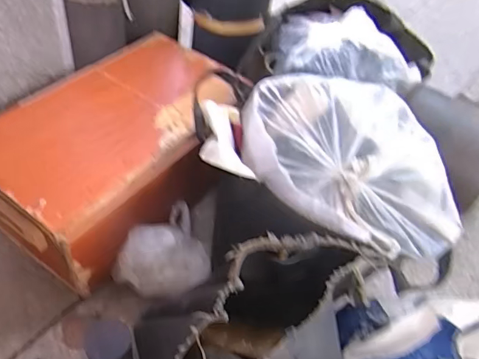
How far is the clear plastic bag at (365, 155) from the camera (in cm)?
56.0
